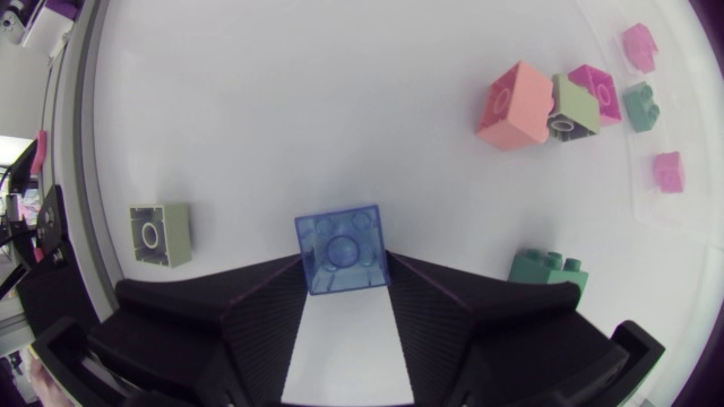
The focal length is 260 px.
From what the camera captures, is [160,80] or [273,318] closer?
[273,318]

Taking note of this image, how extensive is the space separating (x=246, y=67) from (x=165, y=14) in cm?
11.0

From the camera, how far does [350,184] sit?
11.5 cm

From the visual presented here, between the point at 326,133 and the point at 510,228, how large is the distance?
10.2cm

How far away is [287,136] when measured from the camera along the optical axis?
0.382ft

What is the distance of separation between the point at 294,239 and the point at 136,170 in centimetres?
11.8

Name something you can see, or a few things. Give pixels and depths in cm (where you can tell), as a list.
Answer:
- pale grey-green brick [158, 235]: 10.0 cm
- translucent blue brick [343, 249]: 11.9 cm
- olive brick [575, 107]
- salmon-coloured brick [515, 106]: 8.1 cm
- dark green brick [546, 269]: 8.3 cm
- magenta brick [598, 92]

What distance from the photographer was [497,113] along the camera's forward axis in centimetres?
9.4

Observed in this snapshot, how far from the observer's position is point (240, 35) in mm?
118

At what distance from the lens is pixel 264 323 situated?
0.07 metres

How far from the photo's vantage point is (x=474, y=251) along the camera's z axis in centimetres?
11.3

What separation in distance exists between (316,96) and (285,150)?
3.0 centimetres

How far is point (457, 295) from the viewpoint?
2.43 inches

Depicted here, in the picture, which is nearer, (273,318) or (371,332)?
(273,318)

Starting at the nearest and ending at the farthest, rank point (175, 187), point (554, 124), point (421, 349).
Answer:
point (421, 349) < point (554, 124) < point (175, 187)

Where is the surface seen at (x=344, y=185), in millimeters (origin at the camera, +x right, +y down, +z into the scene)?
(-3, -2, 115)

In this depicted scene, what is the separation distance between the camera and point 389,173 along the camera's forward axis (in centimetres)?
11.4

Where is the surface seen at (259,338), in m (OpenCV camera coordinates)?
(-0.029, 0.046, 0.067)
